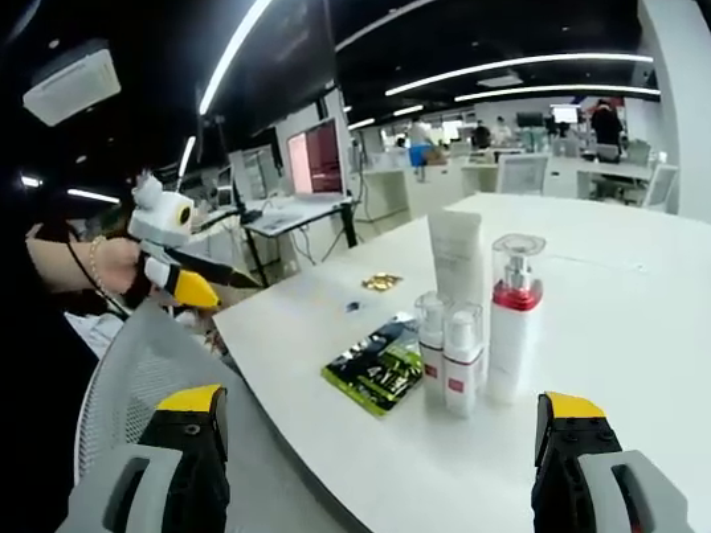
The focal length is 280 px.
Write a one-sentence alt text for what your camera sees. Several toiletry-style containers and a shiny packet sit on a white table in an open-plan office.
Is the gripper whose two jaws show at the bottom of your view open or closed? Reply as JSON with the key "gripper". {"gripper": "open"}
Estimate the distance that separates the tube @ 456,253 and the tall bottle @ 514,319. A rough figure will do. roughly 0.07 meters
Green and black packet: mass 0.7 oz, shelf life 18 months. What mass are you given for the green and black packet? 0.7 oz
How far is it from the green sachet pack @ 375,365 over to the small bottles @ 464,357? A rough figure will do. roughly 0.16 meters
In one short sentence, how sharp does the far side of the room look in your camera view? The far side of the room looks soft and blurry, with little fine detail.
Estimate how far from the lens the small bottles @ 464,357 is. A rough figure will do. roughly 0.20 meters
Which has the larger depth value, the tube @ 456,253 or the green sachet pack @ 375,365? the green sachet pack
